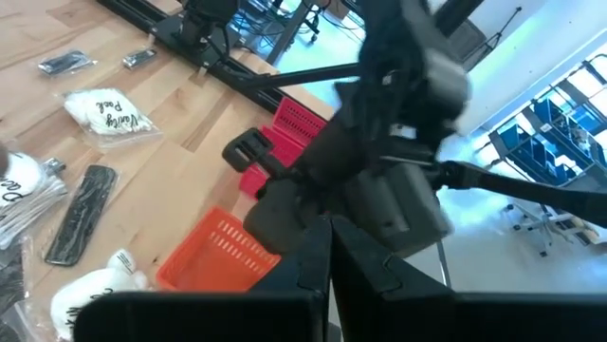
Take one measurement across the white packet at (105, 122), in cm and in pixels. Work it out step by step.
Physical span ≈ 7.5 cm
Opposite edges: (90, 138), (128, 99)
Span in the image = √((128 − 90)² + (138 − 99)²) = 54 px
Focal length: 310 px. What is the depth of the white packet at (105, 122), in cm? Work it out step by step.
Depth = focal length × physical span / span in the image = 310 × 7.5 / 54 = 43.1 cm
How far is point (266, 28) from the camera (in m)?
2.553
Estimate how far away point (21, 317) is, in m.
0.256
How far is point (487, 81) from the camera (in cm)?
399.0
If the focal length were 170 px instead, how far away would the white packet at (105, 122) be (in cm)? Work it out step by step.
Depth = focal length × physical span / span in the image = 170 × 7.5 / 54 = 23.6 cm
